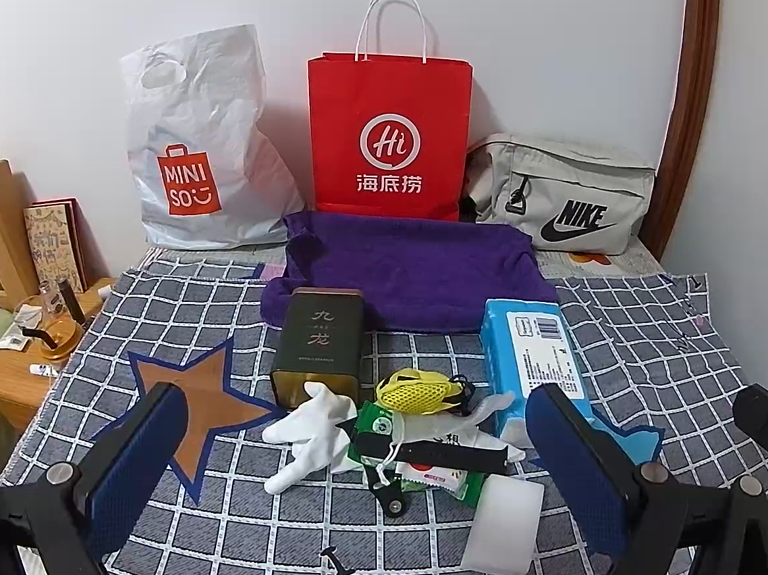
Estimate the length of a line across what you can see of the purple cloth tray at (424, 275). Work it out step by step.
Physical span: about 34.5 cm
Edges: (286, 268), (546, 280)
Span in the image = sqrt((546 - 286)^2 + (280 - 268)^2) = 260 px
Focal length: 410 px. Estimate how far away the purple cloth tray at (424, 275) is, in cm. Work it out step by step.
Distance = focal length * physical span / span in the image = 410 * 34.5 / 260 = 54.4 cm
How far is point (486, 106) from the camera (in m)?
0.637
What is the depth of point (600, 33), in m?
0.540
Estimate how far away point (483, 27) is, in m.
0.558
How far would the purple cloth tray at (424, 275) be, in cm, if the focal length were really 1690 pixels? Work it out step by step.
Distance = focal length * physical span / span in the image = 1690 * 34.5 / 260 = 224.2 cm
